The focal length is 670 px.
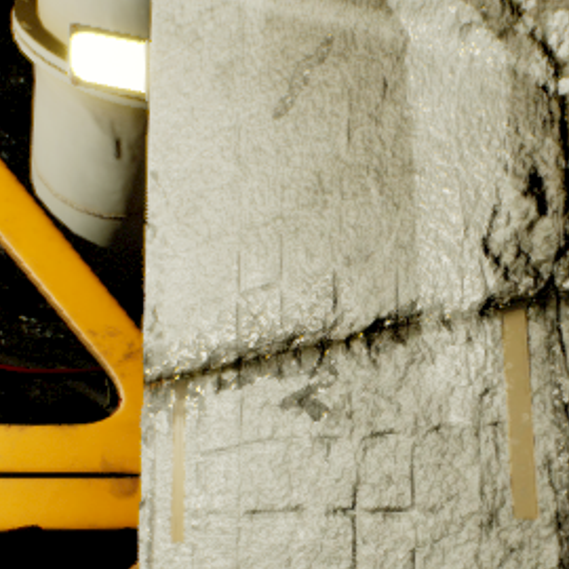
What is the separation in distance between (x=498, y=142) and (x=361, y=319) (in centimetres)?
31

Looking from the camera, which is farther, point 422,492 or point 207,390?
point 207,390

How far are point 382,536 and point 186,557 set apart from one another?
0.41 m

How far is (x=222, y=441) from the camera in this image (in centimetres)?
116

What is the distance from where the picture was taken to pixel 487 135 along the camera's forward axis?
3.21ft

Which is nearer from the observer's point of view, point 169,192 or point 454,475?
point 454,475

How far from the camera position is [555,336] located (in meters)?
0.82

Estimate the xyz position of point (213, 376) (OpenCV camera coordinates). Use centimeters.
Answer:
(-12, 17, 122)

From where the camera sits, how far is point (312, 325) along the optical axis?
1095 millimetres

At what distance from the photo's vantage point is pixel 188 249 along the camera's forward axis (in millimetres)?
1352

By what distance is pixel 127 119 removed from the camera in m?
2.64

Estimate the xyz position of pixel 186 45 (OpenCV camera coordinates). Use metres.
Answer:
(-0.18, -0.45, 1.52)

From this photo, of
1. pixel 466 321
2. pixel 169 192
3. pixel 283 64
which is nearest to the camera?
pixel 466 321

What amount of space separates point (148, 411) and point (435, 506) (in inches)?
25.3

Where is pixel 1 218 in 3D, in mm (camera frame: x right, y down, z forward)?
(-1067, -209, 2944)

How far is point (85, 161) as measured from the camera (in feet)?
9.00

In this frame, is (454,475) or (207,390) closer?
(454,475)

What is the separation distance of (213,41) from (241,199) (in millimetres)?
352

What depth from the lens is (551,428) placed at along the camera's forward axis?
78cm

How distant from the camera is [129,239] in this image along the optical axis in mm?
3113

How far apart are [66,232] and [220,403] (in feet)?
6.74

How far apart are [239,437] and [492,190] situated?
562mm

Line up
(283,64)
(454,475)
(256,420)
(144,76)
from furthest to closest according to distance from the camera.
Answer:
(144,76)
(283,64)
(256,420)
(454,475)
